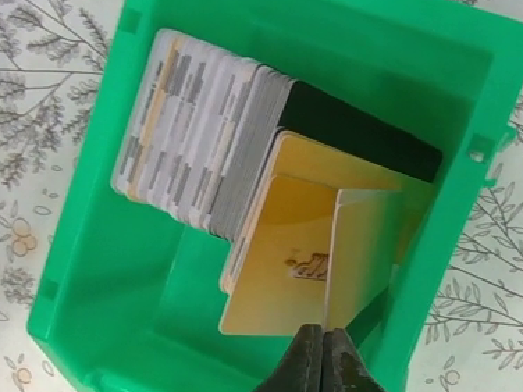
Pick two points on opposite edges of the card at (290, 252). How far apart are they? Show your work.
Real size ≈ 5.3 cm
Endpoints: (267, 334), (310, 183)
Apparent size = √((310 − 267)² + (334 − 183)²) = 157 px
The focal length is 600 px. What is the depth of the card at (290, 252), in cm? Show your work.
Depth = focal length × real size / apparent size = 600 × 5.3 / 157 = 20.3 cm
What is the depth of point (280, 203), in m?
0.18
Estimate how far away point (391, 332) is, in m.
0.18
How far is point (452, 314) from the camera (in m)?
0.25
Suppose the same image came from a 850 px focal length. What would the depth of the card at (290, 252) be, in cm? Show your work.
Depth = focal length × real size / apparent size = 850 × 5.3 / 157 = 28.7 cm
